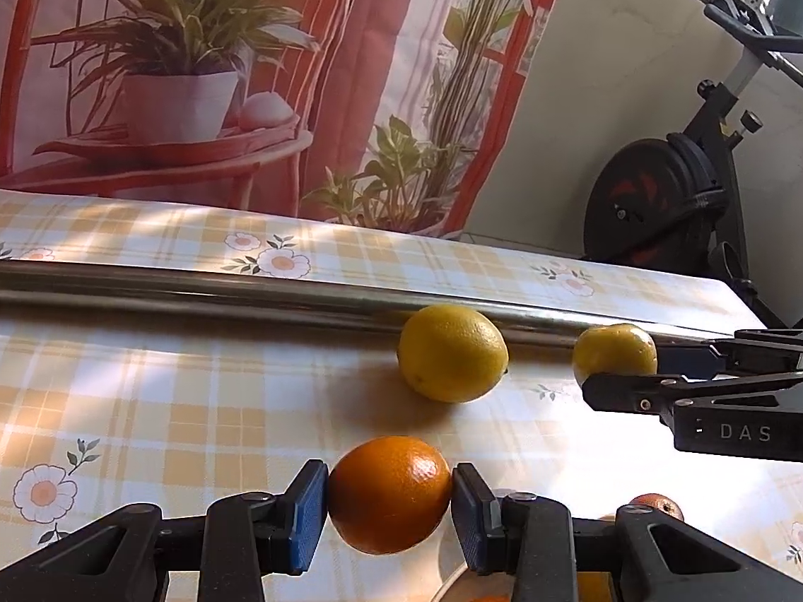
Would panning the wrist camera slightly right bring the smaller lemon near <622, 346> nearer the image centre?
yes

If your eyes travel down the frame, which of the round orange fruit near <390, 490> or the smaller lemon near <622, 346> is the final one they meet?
the round orange fruit

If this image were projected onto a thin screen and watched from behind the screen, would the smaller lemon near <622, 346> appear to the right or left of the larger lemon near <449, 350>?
left

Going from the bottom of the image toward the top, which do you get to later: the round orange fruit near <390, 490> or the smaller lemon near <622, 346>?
the smaller lemon

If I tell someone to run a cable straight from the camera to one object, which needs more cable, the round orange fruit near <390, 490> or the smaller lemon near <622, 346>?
the smaller lemon

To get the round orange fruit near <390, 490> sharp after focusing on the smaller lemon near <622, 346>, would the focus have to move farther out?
no

